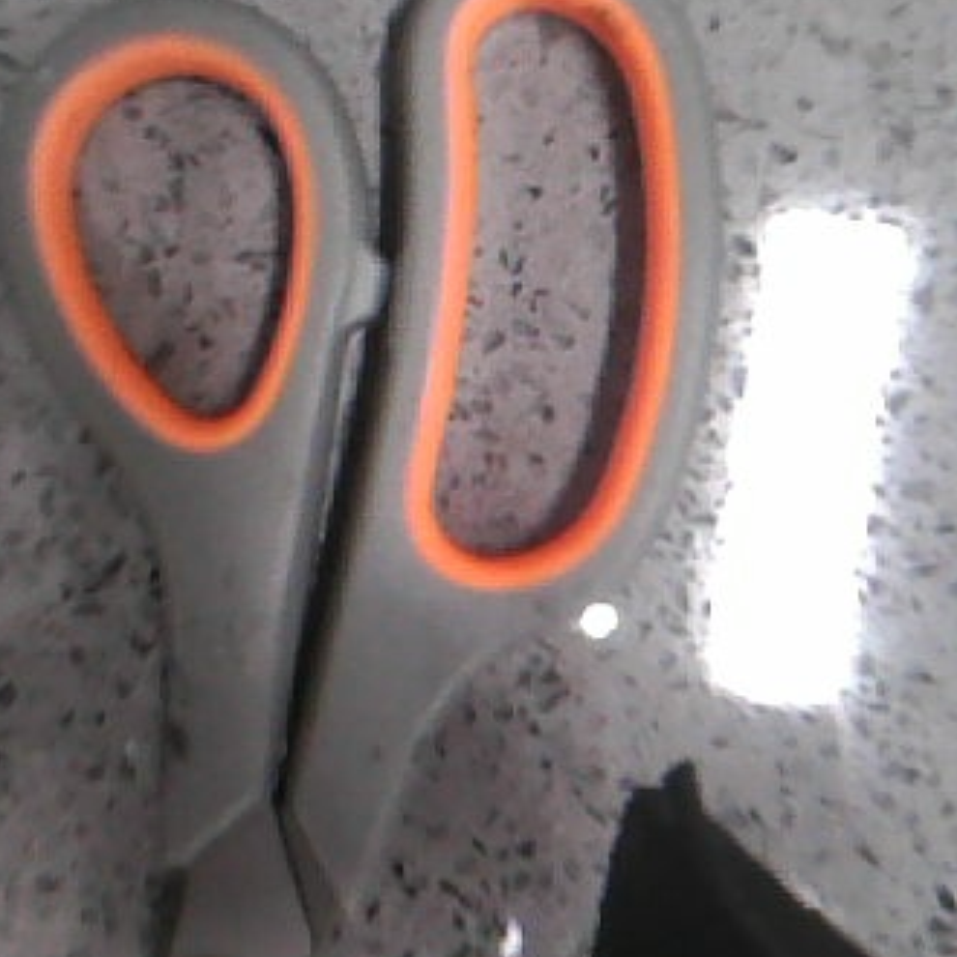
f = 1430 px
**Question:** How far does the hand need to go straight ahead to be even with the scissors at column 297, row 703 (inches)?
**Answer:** 1.6 in from the fingertips.

